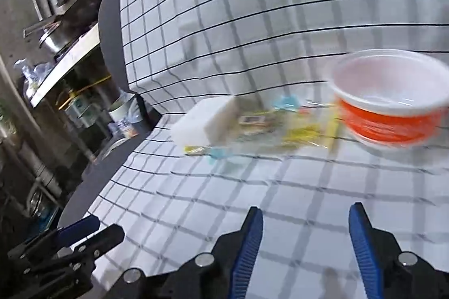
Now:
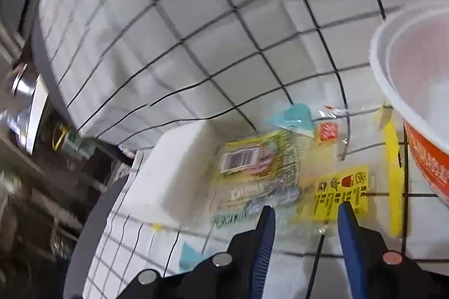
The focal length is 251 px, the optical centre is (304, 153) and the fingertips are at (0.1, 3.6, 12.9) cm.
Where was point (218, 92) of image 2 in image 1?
[248, 80]
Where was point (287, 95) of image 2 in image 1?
[287, 90]
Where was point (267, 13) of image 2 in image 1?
[289, 43]
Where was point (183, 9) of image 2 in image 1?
[246, 30]
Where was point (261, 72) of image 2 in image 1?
[277, 74]
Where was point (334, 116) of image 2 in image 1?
[310, 106]
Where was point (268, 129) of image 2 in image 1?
[270, 108]
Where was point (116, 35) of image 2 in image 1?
[199, 29]
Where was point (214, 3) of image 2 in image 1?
[263, 31]
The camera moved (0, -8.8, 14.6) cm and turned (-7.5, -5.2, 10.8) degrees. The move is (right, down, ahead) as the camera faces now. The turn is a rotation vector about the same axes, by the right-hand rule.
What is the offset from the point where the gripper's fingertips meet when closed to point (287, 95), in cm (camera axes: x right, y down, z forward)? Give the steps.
In image 1: (287, 90)
Lens distortion: small
With the camera's turn undone = (287, 90) rotated by (7.5, 5.2, -10.8) degrees = (294, 57)
Disparity in y = 57 - 95 = -38 px
Pixels from centre = 57 - 153 = -96 px
Depth = (focal length * move down - pixels from centre * move ahead) / disparity = (251 * (-8.8) - (-96) * 14.6) / (-38) = (-2208.8 - (-1401.6)) / (-38) = -807.2 / (-38) = 21.2 cm
Right of the camera = (x - centre x) * depth / focal length = (287 - 304) * 21.2 / 251 = -1.4 cm
Down from the camera = (y - centre y) * depth / focal length = (95 - 153) * 21.2 / 251 = -4.9 cm
From the fingertips = (right, down, depth) - fingertips = (-1.4, -4.9, 21.2) - (0.1, 3.6, 12.9) = (-1.5, -8.5, 8.3) cm
Would the fingertips close on that exact spot? no
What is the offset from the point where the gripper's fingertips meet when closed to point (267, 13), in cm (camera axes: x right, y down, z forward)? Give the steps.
In image 1: (289, 43)
Lens distortion: too large to triangulate
Estimated depth ≈ 15.1 cm
Right of the camera ≈ -2.5 cm
Down from the camera ≈ -9.5 cm
From the fingertips = (right, down, depth) - fingertips = (-2.5, -9.5, 15.1) - (0.1, 3.6, 12.9) = (-2.6, -13.1, 2.2) cm
Would the fingertips close on that exact spot? no
